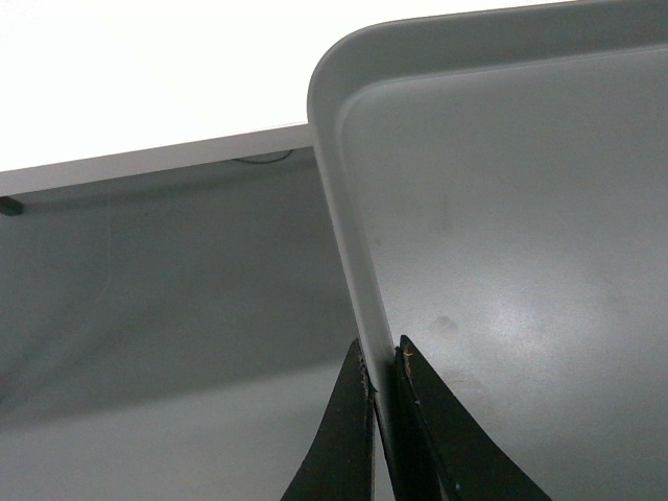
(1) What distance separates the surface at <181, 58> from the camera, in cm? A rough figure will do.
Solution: 27 centimetres
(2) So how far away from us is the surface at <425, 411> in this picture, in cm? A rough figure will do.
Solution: 7 centimetres
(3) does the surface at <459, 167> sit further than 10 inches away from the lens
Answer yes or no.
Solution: No
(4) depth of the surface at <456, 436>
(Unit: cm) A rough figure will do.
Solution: 7 centimetres
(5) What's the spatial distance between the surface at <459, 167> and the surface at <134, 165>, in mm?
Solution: 196 millimetres
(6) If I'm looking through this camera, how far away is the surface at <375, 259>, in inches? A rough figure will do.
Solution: 4 inches
